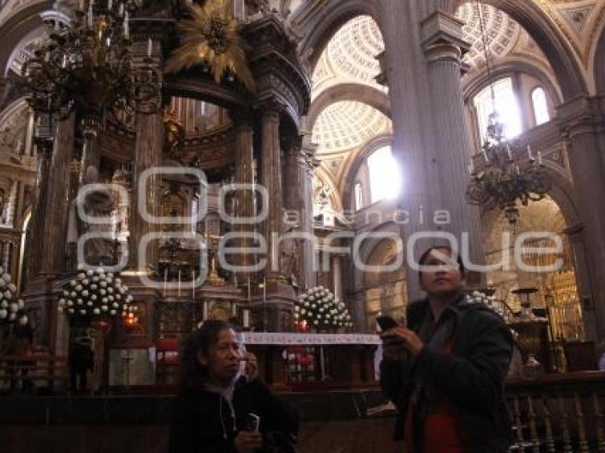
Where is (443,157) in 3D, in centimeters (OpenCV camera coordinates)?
(267, -131, 1042)

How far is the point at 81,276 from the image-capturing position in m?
7.40

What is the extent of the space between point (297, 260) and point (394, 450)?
767cm

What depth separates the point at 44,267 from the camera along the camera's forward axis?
10.0 meters

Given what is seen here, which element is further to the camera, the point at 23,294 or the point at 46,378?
the point at 23,294

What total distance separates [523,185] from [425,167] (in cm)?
203

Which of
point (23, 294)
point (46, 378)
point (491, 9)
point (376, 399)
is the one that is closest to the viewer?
point (376, 399)

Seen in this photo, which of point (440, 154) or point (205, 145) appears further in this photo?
point (205, 145)

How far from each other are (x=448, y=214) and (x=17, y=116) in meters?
19.6

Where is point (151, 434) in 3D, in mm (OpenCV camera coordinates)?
(-1086, 1505, 3977)

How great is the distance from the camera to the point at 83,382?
6768 millimetres

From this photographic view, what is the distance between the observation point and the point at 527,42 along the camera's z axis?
19.8 metres

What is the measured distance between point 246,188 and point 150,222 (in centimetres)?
236

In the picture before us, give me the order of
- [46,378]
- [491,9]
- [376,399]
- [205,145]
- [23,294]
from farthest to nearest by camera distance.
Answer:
[491,9] → [205,145] → [23,294] → [46,378] → [376,399]

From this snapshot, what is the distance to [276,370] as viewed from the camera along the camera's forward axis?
6258mm

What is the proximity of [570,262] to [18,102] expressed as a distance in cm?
2135

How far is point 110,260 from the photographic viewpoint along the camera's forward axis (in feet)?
33.8

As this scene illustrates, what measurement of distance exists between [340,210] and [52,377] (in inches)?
848

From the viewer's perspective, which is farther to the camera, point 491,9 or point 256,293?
point 491,9

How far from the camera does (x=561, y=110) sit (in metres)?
17.9

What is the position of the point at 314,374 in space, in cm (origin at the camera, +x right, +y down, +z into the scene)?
(20, 245, 909)

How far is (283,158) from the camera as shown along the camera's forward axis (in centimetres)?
1346

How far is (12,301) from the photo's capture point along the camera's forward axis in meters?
5.21
